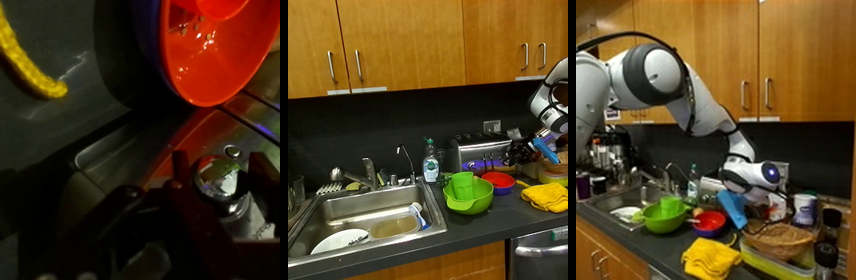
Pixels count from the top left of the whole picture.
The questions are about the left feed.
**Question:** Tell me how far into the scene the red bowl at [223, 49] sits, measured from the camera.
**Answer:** Approx. 23.7 centimetres.

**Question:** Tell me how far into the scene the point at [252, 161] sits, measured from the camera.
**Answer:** Approx. 16.1 centimetres.

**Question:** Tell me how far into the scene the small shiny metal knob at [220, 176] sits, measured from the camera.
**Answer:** Approx. 15.6 centimetres.

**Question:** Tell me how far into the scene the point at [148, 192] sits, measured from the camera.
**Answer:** Approx. 13.4 centimetres.

